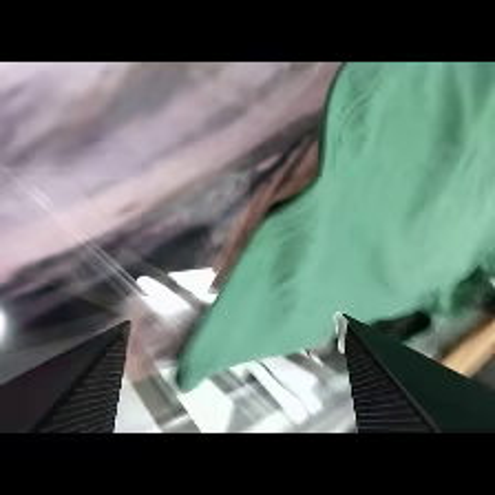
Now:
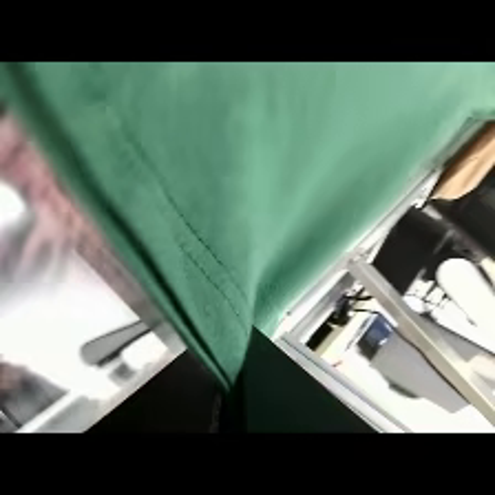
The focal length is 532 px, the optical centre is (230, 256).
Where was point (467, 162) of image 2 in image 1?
[464, 350]
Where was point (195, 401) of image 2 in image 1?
on the gripper
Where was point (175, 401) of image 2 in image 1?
on the gripper
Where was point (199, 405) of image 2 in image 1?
on the gripper
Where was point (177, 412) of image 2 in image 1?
on the gripper
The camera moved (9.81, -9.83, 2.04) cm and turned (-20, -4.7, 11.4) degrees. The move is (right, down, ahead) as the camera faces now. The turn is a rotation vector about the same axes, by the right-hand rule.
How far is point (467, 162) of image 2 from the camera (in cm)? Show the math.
In image 1: (464, 350)
Lens distortion: small
With the camera's turn undone = (464, 350) rotated by (20, 4.7, -11.4) degrees = (518, 108)
Parallax in y = 108 − 162 = -54 px
Pixels from centre = 108 − 256 = -148 px
Depth = (focal length × move down − pixels from centre × move ahead) / parallax = (532 × (-9.83) − (-148) × 2.04) / (-54) = (-5229.56 − (-301.92)) / (-54) = -4927.64 / (-54) = 91.3 cm
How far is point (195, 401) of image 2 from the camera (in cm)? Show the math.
In image 1: it moves with the camera, so can't triangulate
Depth by eye ≈ 11.9 cm
